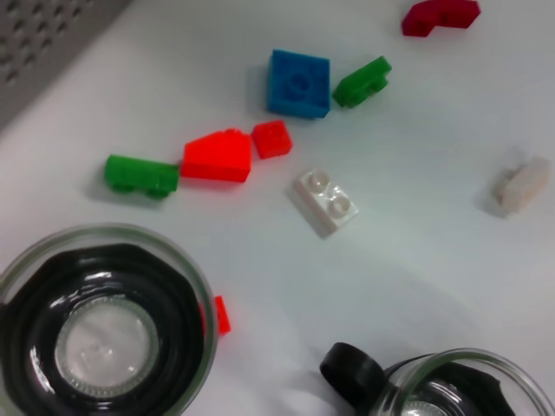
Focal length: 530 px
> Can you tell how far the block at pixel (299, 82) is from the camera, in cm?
~27.7 centimetres
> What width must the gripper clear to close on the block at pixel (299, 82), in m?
~0.033 metres
